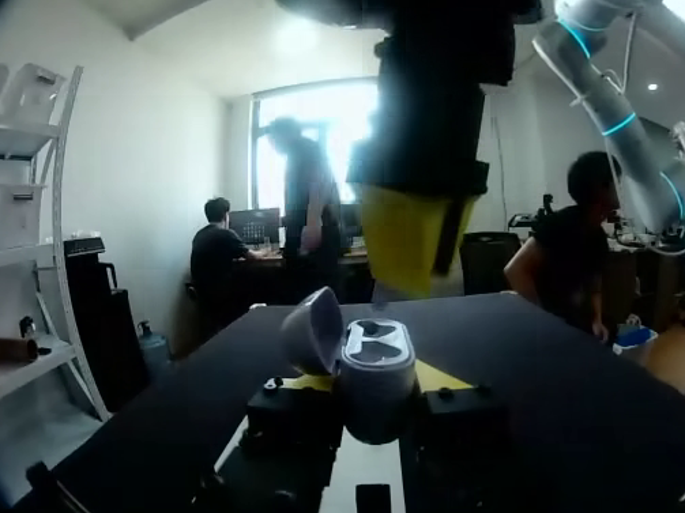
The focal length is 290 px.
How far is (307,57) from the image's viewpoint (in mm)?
2194

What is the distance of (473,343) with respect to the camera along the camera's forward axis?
401 mm

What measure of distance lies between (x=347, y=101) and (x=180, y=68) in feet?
5.774

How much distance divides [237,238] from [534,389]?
206.5 centimetres

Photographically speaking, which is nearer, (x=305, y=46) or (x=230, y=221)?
(x=305, y=46)

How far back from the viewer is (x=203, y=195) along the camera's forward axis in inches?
101.51

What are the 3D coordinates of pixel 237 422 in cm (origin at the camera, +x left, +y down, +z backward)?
(11.7, 17.7, -25.7)

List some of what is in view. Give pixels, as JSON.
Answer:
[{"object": "white earbud case", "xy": [376, 370]}]

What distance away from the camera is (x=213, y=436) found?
0.748 ft

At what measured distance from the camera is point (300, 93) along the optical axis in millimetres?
2750

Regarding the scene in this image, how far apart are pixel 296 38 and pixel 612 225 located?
10.595 ft

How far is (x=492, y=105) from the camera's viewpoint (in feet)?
7.811

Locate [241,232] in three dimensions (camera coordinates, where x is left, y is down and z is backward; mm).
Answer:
(955, -227, -2588)

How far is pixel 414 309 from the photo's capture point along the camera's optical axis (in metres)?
0.614

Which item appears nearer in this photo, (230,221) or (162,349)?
(162,349)

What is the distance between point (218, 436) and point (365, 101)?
3.026 meters

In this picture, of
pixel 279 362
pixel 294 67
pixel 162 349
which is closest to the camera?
pixel 279 362

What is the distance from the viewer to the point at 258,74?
2361 mm
